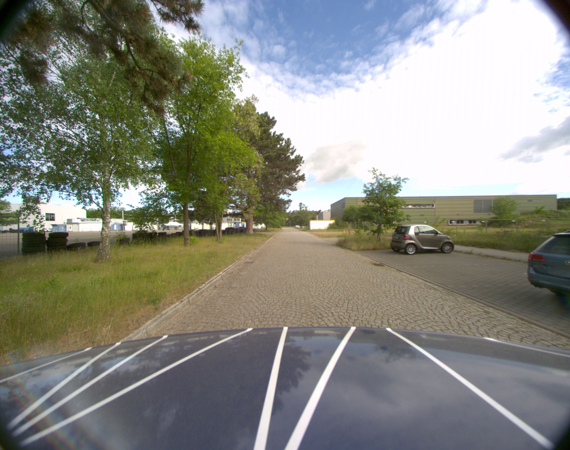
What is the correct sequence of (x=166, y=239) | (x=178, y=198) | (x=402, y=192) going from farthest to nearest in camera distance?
1. (x=166, y=239)
2. (x=402, y=192)
3. (x=178, y=198)

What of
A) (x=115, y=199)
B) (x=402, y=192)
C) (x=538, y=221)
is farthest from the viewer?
(x=538, y=221)

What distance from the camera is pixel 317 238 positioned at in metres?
23.7

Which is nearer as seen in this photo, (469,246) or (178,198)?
(178,198)

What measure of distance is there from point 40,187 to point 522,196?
335ft

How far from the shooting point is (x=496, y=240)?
11395 mm

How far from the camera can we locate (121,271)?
6.10 meters

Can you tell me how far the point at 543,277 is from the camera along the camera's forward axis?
13.0 feet

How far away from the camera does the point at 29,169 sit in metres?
6.70

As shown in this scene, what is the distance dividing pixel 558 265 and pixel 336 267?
534 centimetres

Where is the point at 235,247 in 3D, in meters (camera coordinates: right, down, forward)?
(-3.19, 1.26, 12.61)

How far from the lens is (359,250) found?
42.2 ft

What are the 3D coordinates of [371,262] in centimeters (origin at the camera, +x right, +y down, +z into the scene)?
(411, 167, 958)

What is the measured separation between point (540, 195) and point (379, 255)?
93.7 metres

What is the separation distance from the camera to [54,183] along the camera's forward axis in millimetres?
6661

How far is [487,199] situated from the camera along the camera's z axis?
64.5 m

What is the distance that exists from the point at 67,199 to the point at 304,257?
10442mm

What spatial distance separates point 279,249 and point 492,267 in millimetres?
10614

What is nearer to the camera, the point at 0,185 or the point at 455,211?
the point at 0,185

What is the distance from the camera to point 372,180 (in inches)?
554

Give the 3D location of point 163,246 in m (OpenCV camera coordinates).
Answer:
(-7.84, 1.25, 12.81)

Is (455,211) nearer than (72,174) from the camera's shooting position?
No

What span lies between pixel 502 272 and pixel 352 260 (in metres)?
5.11
